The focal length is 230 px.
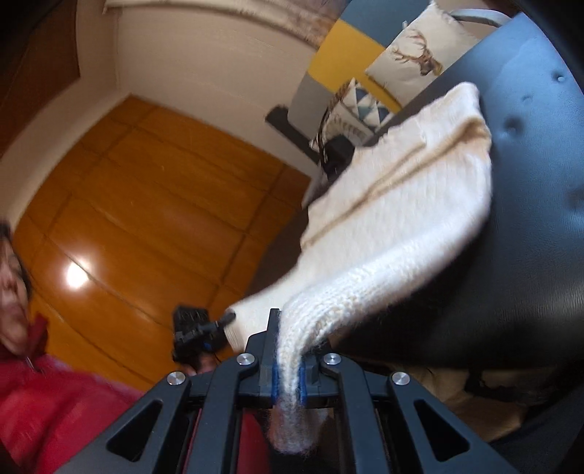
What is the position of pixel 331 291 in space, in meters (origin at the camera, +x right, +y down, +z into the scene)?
(0.017, 0.016, 0.091)

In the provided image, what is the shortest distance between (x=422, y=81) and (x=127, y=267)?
68.45 inches

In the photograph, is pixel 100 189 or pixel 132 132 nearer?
pixel 100 189

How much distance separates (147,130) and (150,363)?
1754 mm

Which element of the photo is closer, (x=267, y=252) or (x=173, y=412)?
(x=173, y=412)

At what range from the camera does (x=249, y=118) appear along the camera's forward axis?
151.7 cm

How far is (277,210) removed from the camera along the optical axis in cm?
164.8

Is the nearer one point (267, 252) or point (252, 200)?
point (267, 252)

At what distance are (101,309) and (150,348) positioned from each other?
38.8 cm

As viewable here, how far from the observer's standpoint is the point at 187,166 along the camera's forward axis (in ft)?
4.809

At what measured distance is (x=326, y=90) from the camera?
3.021 feet

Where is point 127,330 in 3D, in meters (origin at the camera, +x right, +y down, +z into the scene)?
(-0.931, 0.443, 0.995)

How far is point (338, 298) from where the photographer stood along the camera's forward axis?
88mm

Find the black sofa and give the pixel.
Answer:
[529, 219]

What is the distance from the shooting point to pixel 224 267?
4.466 feet

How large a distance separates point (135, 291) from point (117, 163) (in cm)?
98.8

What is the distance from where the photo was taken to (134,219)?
1199 millimetres

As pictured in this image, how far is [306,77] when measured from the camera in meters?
0.929
